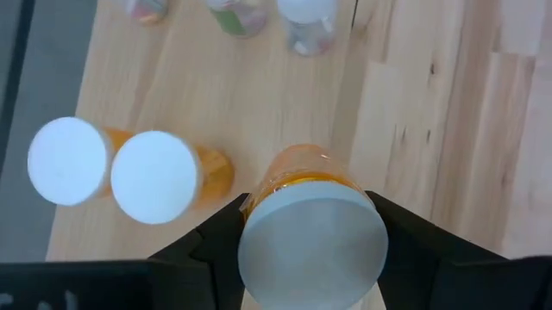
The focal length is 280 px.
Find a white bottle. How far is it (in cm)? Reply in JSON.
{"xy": [309, 15], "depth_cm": 15.8}
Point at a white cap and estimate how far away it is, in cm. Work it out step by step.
Location: (313, 249)
Edge pixels: (239, 245), (387, 245)
Size in pixels = 387 - 239 = 148 px
Physical size ≈ 4.1 cm
Depth = focal length × physical size / size in pixels = 280 × 4.1 / 148 = 7.8 cm
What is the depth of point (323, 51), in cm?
19.2
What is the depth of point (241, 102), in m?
0.198
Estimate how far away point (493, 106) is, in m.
0.305
